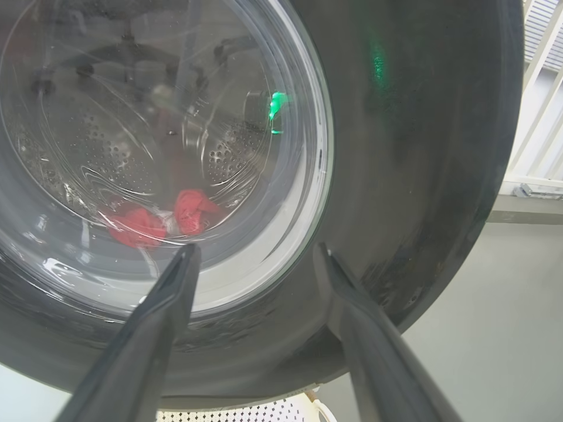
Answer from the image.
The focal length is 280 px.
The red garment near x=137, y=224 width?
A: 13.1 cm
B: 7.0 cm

B

